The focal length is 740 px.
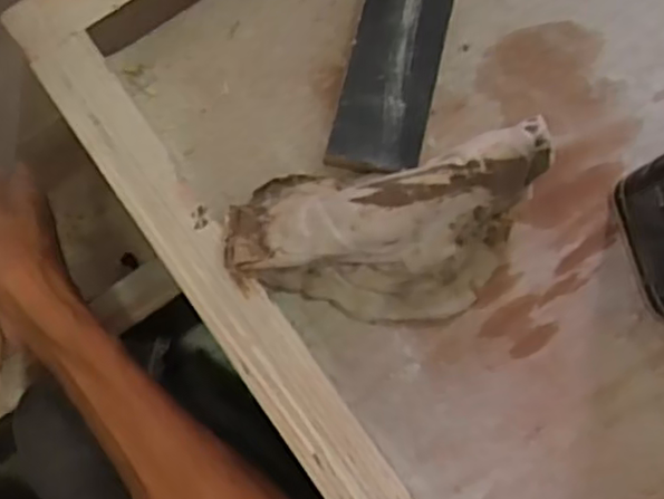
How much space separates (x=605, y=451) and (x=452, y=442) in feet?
0.266

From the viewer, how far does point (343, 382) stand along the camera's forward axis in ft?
1.335

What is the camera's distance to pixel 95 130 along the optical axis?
1.250ft

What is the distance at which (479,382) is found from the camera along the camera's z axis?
0.415 meters

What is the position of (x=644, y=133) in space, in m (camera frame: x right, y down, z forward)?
(0.185, -0.070, 0.452)

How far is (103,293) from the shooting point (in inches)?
22.34

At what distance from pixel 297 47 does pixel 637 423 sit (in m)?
0.288

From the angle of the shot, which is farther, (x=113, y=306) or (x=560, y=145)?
(x=113, y=306)

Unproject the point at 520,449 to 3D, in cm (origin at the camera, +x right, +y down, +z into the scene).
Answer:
(10.0, 10.6, 40.9)

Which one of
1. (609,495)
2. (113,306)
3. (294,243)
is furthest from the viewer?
(113,306)

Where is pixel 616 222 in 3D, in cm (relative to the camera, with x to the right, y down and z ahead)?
(16.1, -1.6, 43.4)

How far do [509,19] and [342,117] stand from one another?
13.5 cm

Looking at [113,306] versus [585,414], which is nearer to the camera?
[585,414]

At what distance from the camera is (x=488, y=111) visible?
446 mm

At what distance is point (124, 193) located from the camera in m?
0.376

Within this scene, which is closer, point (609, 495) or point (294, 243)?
point (294, 243)

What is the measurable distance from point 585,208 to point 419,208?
121 millimetres

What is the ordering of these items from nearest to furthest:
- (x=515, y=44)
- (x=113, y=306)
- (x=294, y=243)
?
(x=294, y=243)
(x=515, y=44)
(x=113, y=306)

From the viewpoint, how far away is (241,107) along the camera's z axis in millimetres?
437

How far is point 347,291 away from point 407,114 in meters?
0.106

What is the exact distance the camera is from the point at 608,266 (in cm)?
43.2

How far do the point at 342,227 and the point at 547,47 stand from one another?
0.193m

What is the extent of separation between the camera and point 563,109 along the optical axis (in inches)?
17.65
